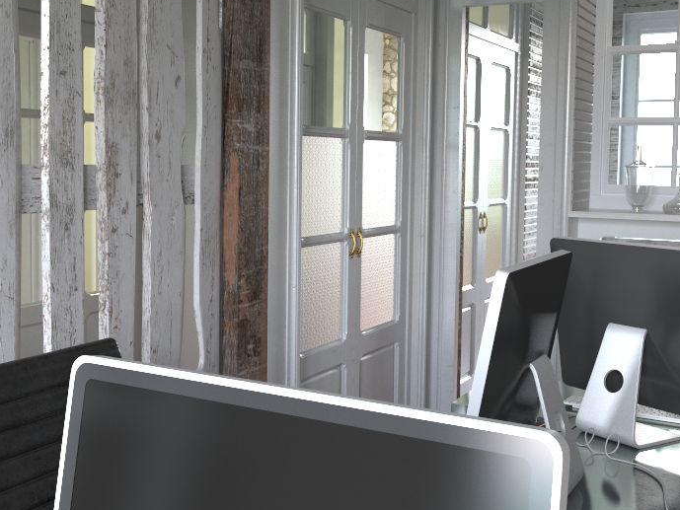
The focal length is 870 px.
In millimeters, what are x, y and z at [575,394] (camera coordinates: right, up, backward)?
(696, -410, -2622)

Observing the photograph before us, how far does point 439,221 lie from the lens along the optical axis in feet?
13.5

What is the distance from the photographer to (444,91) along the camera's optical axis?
4.06m

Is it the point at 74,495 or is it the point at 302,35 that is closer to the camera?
the point at 74,495

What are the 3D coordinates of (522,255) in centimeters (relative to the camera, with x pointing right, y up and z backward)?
(114, 0, -550)

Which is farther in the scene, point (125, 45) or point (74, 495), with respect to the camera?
point (125, 45)

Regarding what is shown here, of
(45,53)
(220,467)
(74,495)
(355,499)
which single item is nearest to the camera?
(355,499)

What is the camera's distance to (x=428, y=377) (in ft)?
13.9

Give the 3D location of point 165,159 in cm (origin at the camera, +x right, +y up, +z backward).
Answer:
(-50, 27, -248)

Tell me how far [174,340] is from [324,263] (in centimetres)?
94

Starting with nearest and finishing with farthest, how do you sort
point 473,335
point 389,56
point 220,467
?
point 220,467 → point 389,56 → point 473,335

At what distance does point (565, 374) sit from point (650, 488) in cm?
59

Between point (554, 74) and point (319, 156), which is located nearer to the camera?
point (319, 156)

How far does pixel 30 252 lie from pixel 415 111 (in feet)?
8.22

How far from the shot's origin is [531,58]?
5388 millimetres

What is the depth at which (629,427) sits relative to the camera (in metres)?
2.12

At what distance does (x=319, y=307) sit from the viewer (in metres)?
3.37

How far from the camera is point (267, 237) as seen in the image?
291 cm

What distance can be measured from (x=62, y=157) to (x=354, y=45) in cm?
162

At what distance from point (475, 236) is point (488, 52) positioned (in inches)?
40.2

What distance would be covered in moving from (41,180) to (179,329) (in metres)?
0.68

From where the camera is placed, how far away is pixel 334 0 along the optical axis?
3.29m

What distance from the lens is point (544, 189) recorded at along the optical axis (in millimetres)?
3898
